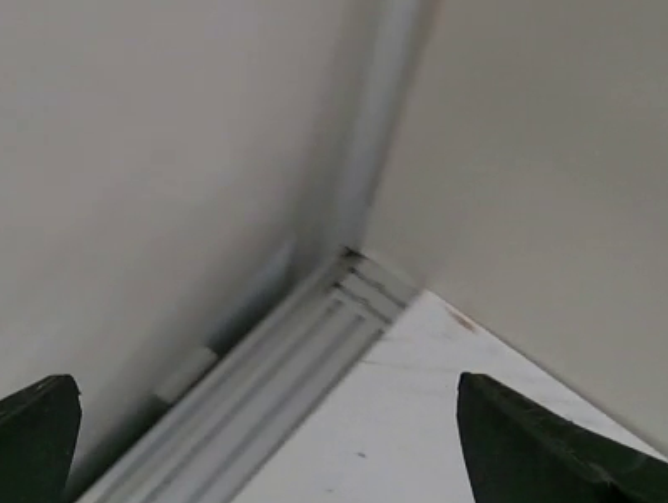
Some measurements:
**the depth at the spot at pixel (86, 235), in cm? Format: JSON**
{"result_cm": 40.9}

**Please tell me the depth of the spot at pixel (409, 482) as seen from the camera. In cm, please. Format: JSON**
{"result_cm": 59.9}

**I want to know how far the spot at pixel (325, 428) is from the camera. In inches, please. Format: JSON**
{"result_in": 24.3}

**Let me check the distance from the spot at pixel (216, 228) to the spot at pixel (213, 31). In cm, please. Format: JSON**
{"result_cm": 22.4}

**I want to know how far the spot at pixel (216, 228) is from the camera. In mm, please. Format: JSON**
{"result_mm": 606}

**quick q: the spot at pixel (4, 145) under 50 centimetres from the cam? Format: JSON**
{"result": true}

